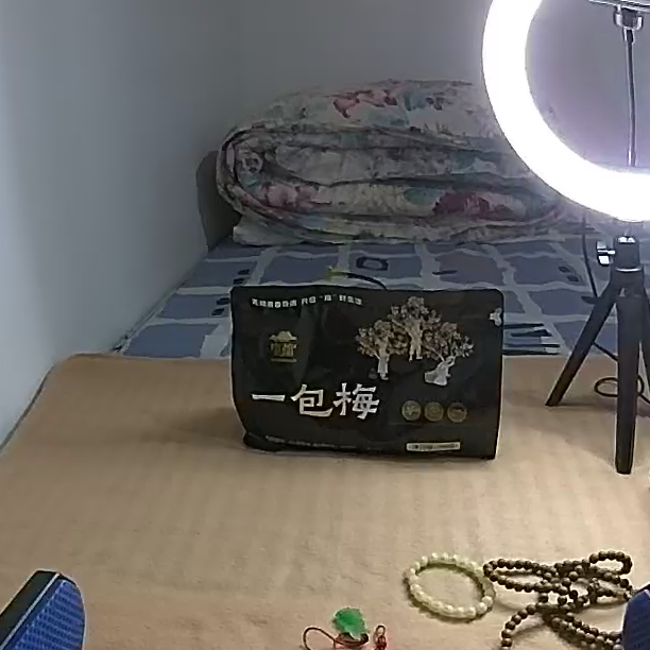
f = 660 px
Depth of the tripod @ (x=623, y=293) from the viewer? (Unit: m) 0.533 metres.
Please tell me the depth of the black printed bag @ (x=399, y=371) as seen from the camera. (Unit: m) The black printed bag @ (x=399, y=371) sits about 0.549 metres away.
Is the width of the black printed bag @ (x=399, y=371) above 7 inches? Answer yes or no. No.
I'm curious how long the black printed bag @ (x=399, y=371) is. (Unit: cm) 23.2 centimetres, roughly.
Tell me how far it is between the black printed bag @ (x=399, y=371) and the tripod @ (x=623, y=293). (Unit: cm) My estimate is 21.0 centimetres.
